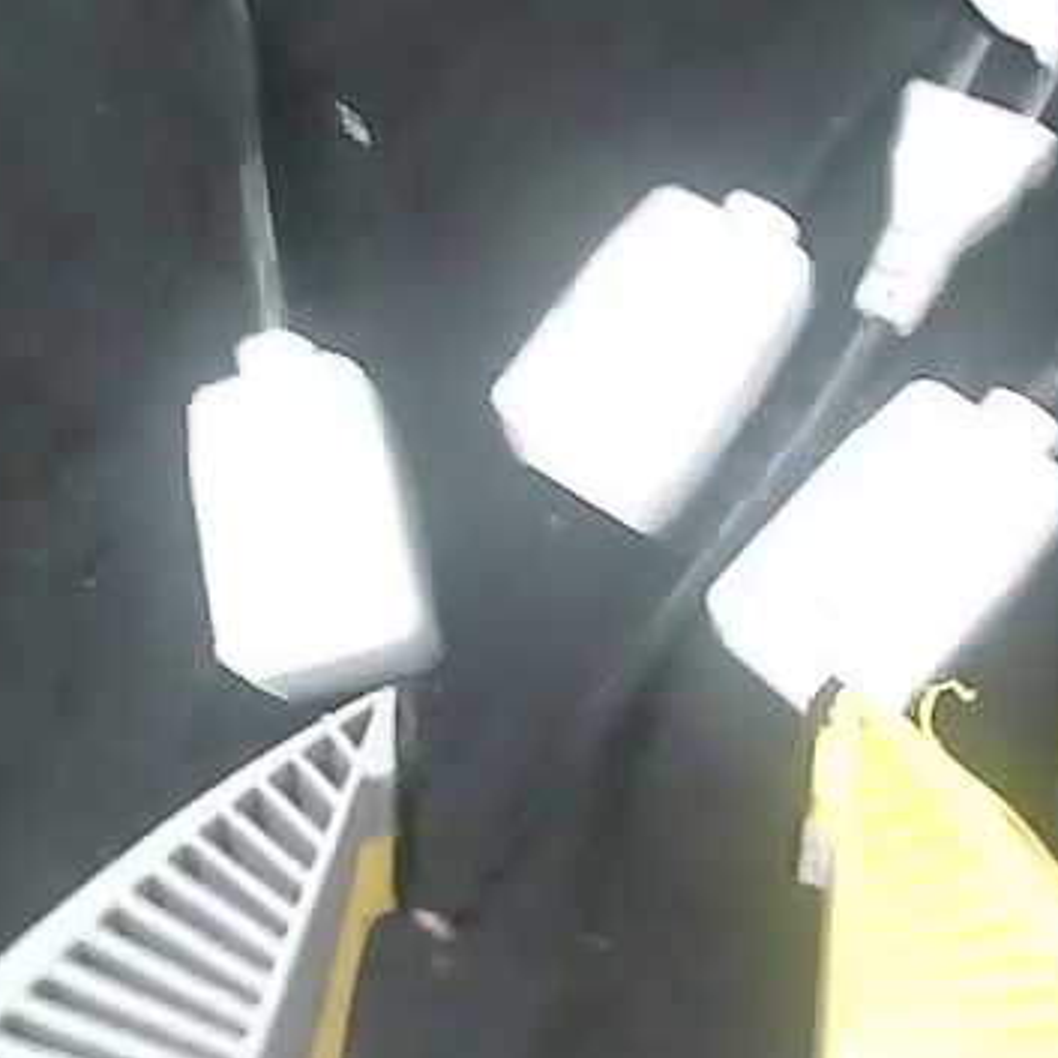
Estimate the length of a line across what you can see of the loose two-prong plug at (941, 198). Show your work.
Actual size ≈ 3.7 cm
Edge pixels: (881, 315), (990, 105)
Size in pixels = √((990 − 881)² + (315 − 105)²) = 237 px
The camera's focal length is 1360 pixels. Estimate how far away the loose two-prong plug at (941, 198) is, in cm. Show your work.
Depth = focal length × actual size / size in pixels = 1360 × 3.7 / 237 = 21.2 cm
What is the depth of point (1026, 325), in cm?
21.4
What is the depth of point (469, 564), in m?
0.220
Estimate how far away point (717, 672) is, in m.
0.206
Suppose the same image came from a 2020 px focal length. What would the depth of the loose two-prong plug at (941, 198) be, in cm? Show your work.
Depth = focal length × actual size / size in pixels = 2020 × 3.7 / 237 = 31.5 cm
